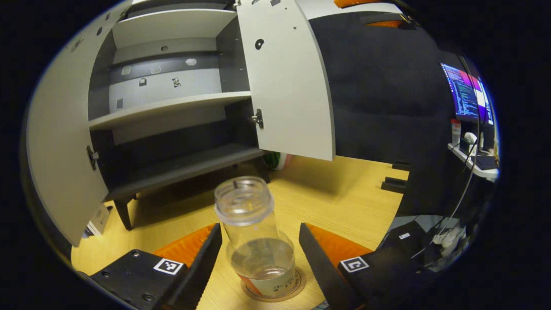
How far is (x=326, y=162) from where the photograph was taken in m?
0.647

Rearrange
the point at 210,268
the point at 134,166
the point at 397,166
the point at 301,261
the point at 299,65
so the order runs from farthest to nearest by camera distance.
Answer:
the point at 397,166 → the point at 134,166 → the point at 299,65 → the point at 301,261 → the point at 210,268

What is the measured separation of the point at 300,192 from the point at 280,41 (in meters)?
0.449

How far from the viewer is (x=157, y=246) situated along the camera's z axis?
0.771ft

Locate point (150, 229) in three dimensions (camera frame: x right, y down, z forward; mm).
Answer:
(-330, 230, 293)

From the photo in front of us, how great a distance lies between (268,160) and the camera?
1.991 feet

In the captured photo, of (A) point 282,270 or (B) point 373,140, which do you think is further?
(B) point 373,140

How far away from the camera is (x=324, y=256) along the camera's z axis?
0.081 meters

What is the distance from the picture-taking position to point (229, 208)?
0.102m

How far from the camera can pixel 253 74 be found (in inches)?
15.56

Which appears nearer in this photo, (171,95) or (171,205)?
(171,205)

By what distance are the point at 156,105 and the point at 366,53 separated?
1.498 meters

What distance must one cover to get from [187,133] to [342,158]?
648 millimetres

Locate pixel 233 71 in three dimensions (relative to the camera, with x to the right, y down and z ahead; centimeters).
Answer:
(-14.5, -34.5, 49.8)

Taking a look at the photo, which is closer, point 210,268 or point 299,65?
point 210,268

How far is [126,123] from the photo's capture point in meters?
0.320

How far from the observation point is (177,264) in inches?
2.14

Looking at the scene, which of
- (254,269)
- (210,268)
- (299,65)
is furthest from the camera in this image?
(299,65)

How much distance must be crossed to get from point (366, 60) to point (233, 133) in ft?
4.155

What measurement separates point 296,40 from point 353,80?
0.896 m

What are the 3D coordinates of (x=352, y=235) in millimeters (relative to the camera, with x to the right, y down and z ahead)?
(158, 178, 256)

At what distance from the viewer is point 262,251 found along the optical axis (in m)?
0.115

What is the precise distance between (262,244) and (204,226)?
0.968 ft
